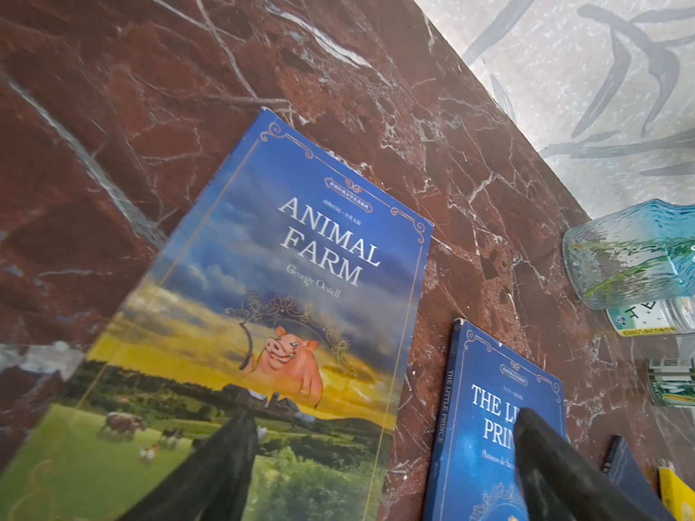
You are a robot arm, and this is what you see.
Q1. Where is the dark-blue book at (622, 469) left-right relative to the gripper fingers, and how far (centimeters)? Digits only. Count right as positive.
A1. 28.6

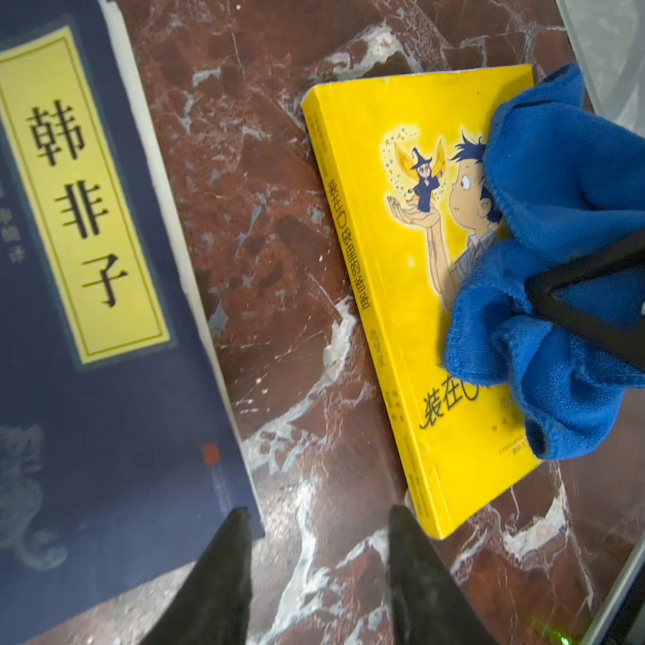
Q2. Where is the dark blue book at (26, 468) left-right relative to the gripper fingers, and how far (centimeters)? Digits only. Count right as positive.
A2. -10.0

